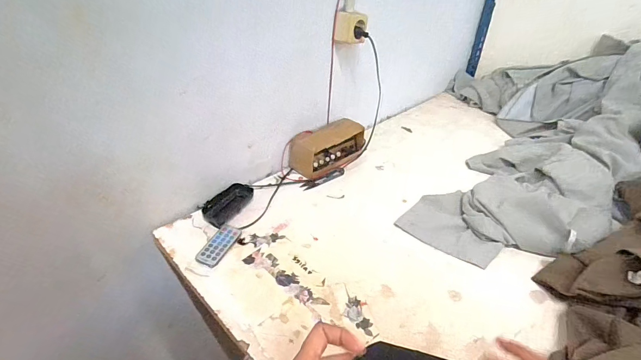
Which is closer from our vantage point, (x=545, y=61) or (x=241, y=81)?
(x=241, y=81)

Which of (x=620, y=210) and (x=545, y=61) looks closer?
(x=620, y=210)

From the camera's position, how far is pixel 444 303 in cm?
50.5

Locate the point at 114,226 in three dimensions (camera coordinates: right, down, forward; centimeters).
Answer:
(-34.5, 7.8, 55.8)

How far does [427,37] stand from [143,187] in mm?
932

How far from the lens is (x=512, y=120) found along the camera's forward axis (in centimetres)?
96.4

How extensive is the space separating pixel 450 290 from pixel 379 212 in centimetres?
19.5

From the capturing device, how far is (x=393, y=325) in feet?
1.533

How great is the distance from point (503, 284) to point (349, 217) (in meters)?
0.278

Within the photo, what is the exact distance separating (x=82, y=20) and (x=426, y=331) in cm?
58.6

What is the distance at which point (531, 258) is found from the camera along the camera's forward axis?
579 mm

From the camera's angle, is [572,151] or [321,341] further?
[572,151]

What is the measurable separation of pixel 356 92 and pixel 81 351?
31.10 inches

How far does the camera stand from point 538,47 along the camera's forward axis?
3.515ft

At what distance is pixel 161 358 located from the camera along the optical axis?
759 millimetres

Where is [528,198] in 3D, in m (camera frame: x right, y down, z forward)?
(0.367, 0.033, 0.589)

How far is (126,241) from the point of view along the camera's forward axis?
587 mm

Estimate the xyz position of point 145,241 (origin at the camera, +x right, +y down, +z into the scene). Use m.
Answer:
(-0.324, 0.113, 0.616)

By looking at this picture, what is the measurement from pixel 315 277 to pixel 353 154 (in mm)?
358

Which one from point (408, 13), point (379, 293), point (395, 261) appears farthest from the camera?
point (408, 13)

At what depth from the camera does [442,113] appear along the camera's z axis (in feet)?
3.421

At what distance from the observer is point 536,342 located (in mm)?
455

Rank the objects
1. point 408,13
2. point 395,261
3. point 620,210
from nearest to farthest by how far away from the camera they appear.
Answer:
point 395,261 < point 620,210 < point 408,13
